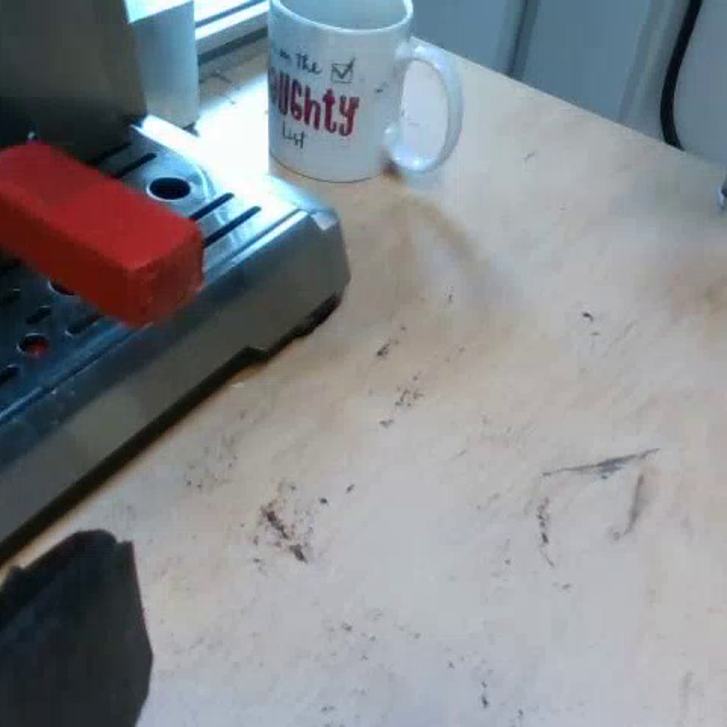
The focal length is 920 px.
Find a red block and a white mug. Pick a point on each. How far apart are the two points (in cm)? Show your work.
Red block: pixel (91, 234), depth ~ 17.8 cm
White mug: pixel (341, 53), depth ~ 50.2 cm
Offset across the image ~ 15.3 cm
Depth offset = 50.2 - 17.8 = 32.4 cm
Straight-line distance = sqrt(offset across the image**2 + depth offset**2) = sqrt(15.3**2 + 32.4**2) = 35.8 cm
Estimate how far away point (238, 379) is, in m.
0.43
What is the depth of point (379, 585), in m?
0.36
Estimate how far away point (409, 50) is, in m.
0.52
